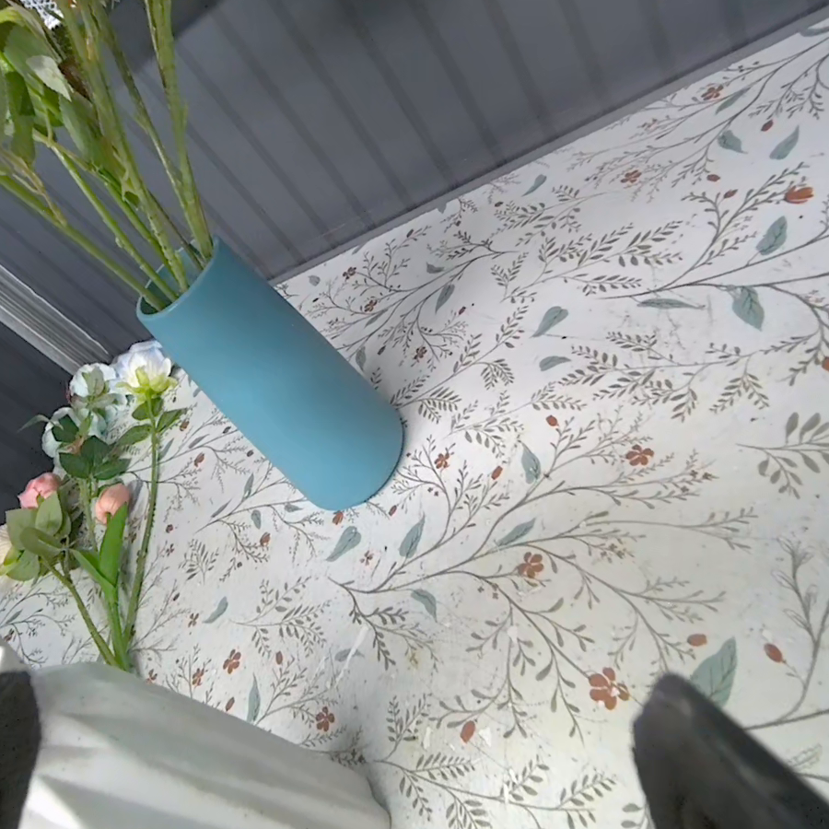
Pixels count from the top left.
Counting pixel columns from the left edge, does the blue vase at (256,356) come before the middle column?
yes

Suppose the photo is turned upside down. Does the blue vase at (256,356) end up nearer the top than the white vase at (182,816)?
no

Suppose the planner mirrors the frame horizontally. Which side, left or right, holds the white vase at (182,816)?
right

If the photo is revealed on screen with a downward wipe, which of the white vase at (182,816) or the blue vase at (256,356) shows up first?
the blue vase

